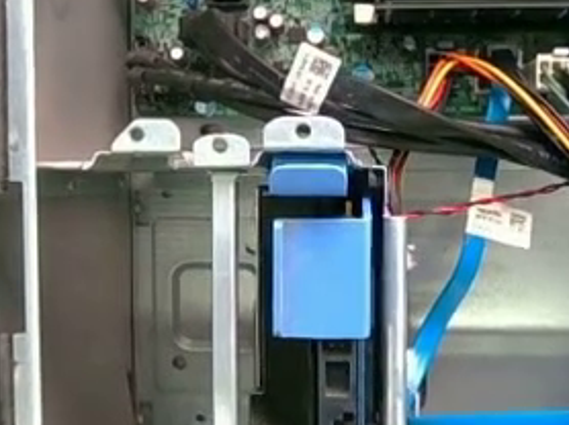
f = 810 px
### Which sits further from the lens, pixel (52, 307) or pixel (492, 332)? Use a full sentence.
Of pixel (492, 332) and pixel (52, 307), the one with the larger depth is pixel (492, 332).

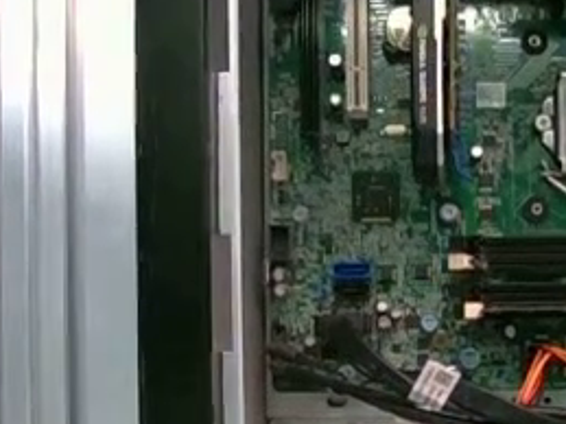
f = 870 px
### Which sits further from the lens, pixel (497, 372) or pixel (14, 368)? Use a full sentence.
Of pixel (14, 368) and pixel (497, 372), the one with the larger depth is pixel (14, 368).

